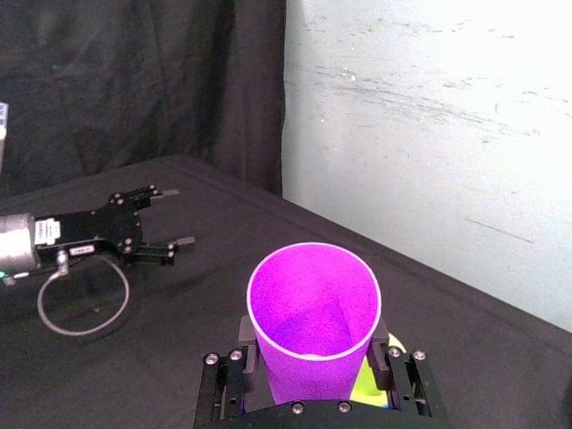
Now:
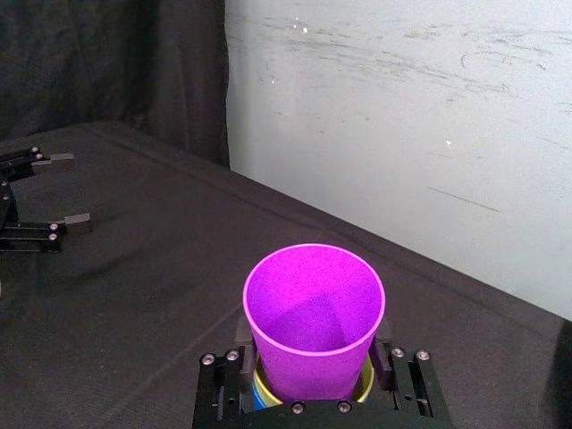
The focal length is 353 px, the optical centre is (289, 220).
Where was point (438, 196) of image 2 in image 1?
[475, 226]
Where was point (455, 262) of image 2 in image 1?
[492, 289]
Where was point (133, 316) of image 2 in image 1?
[220, 319]
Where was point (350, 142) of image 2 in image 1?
[392, 175]
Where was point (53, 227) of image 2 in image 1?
[170, 246]
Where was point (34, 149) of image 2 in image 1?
[151, 187]
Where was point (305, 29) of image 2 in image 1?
[353, 78]
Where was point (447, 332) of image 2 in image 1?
[477, 345]
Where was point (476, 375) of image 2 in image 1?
[502, 382]
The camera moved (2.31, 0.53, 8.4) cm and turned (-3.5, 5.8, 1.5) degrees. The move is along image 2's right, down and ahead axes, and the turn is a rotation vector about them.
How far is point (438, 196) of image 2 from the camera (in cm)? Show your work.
Same point in image 1: (475, 226)
Lens distortion: small
Corrected for the turn = (475, 226) rotated by (3.5, -5.8, -1.5) degrees = (432, 200)
Disparity in x = 432 - 438 = -6 px, too small to triangulate
Depth by eye ≈ 63.0 cm
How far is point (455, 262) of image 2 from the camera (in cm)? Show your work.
Same point in image 1: (492, 289)
Lens distortion: small
Corrected for the turn = (492, 289) rotated by (3.5, -5.8, -1.5) degrees = (447, 259)
Disparity in x = 447 - 455 = -8 px, too small to triangulate
Depth by eye ≈ 66.1 cm
